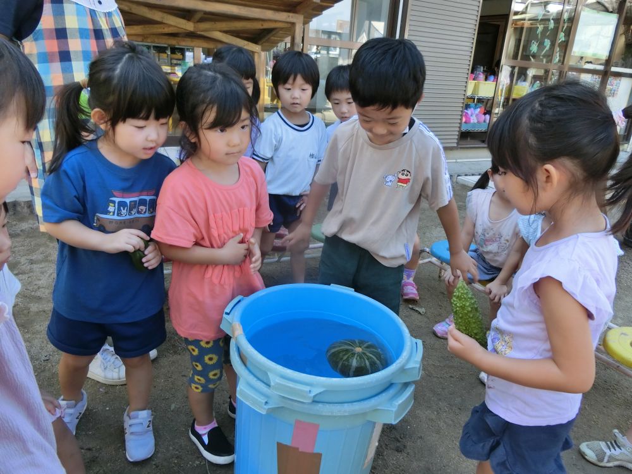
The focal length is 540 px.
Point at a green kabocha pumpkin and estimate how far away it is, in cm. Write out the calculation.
Pixel: (355, 358)
Endpoints: (327, 354), (385, 361)
Apparent span = √((385 − 327)² + (361 − 354)²) = 58 px
Physical span ≈ 14.3 cm
Depth = focal length × physical span ÷ apparent span = 540 × 14.3 ÷ 58 = 133.1 cm
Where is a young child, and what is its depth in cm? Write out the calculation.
Pixel: (108, 229)
Endpoints: (114, 46), (127, 457)
Apparent span = √((127 − 114)² + (457 − 46)²) = 411 px
Physical span ≈ 100.1 cm
Depth = focal length × physical span ÷ apparent span = 540 × 100.1 ÷ 411 = 131.5 cm
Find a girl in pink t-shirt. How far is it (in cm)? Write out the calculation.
Pixel: (212, 233)
Endpoints: (205, 457), (215, 66)
Apparent span = √((215 − 205)² + (457 − 66)²) = 391 px
Physical span ≈ 98.8 cm
Depth = focal length × physical span ÷ apparent span = 540 × 98.8 ÷ 391 = 136.5 cm
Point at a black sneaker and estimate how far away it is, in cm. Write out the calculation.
Pixel: (213, 445)
Endpoints: (189, 429), (234, 460)
Apparent span = √((234 − 189)² + (460 − 429)²) = 55 px
Physical span ≈ 15.2 cm
Depth = focal length × physical span ÷ apparent span = 540 × 15.2 ÷ 55 = 149.2 cm
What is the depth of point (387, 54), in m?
1.409
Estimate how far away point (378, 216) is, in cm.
159.0
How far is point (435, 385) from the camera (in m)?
1.976
